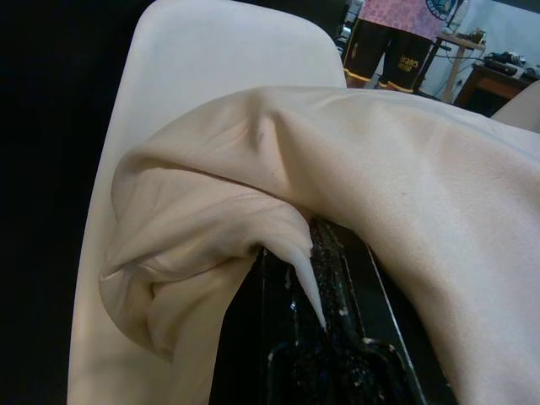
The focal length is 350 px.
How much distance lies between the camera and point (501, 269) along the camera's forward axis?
0.234 feet

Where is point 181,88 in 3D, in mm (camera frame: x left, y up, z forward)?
(104, 130, 390)

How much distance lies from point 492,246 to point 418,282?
22 millimetres

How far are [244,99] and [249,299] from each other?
8.1 cm

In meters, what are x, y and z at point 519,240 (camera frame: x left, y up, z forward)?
(-0.055, -0.008, 0.077)

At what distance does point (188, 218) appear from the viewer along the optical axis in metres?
0.111

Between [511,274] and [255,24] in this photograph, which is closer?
[511,274]

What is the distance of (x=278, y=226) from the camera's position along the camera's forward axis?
0.082 metres

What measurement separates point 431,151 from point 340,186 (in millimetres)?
28

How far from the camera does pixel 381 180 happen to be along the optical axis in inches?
3.05

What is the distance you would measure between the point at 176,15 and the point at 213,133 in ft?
0.996

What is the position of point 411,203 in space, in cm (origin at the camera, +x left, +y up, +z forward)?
(-3.0, 0.0, 7.4)

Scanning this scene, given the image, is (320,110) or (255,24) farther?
(255,24)

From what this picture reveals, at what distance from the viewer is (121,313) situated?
0.147m

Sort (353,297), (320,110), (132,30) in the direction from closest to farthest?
(353,297) < (320,110) < (132,30)

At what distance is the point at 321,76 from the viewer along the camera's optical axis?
18.10 inches

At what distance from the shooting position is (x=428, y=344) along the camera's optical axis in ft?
0.199

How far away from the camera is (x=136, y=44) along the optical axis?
1.140 ft

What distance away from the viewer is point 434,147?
0.090 metres

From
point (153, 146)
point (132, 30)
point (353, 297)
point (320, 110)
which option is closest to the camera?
point (353, 297)

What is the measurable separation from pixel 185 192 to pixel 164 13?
1.029 feet

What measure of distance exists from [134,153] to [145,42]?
0.266m
